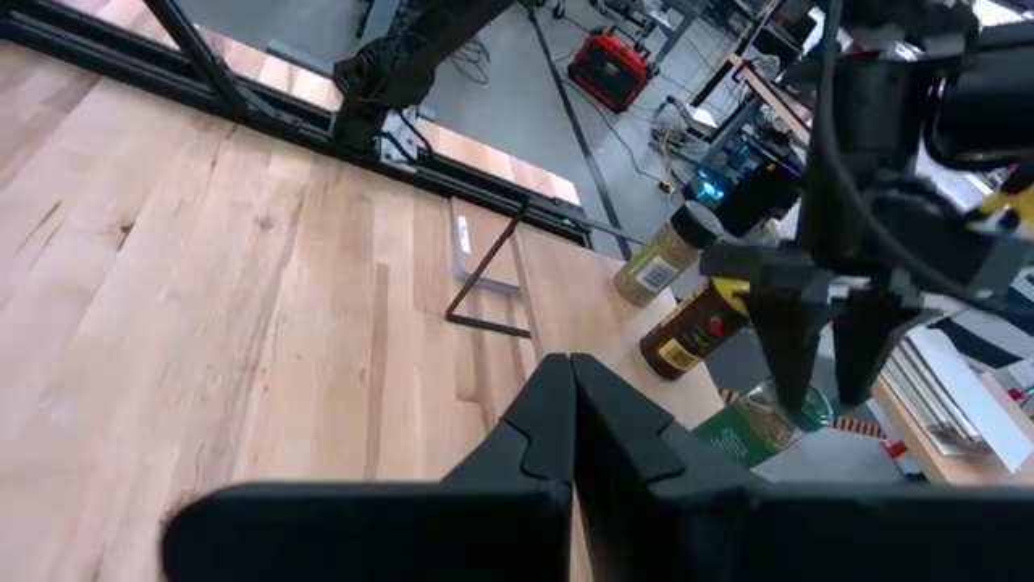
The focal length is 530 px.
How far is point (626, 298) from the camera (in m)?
0.52
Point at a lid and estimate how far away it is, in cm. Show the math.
Location: (695, 220)
Edge pixels: (681, 238), (711, 212)
Size in pixels = sqrt((711 - 681)^2 + (238 - 212)^2) = 40 px
Physical size: about 3.8 cm
Distance = focal length * physical size / size in pixels = 530 * 3.8 / 40 = 50.4 cm
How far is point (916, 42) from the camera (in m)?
0.28
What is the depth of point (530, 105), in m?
3.28
